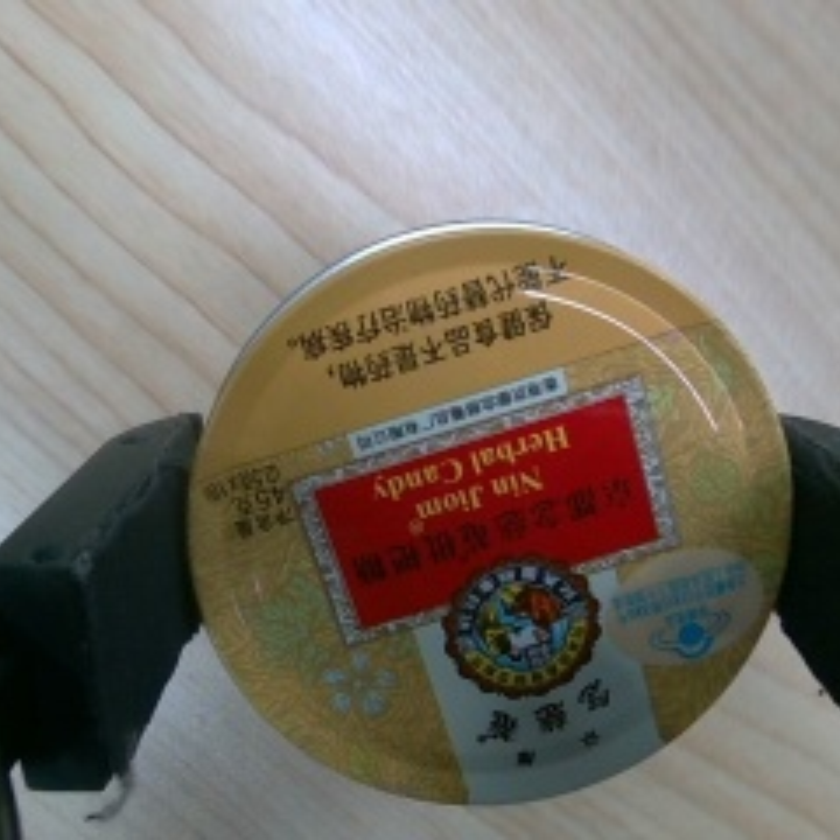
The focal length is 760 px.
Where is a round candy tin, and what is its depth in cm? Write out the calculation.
Location: (488, 516)
Opposite edges: (190, 512), (789, 512)
Size in pixels = 789 - 190 = 599 px
Actual size ≈ 6.0 cm
Distance from the camera = focal length * actual size / size in pixels = 760 * 6.0 / 599 = 7.6 cm
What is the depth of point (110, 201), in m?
0.12
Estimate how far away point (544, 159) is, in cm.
12.4
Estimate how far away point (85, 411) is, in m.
0.12
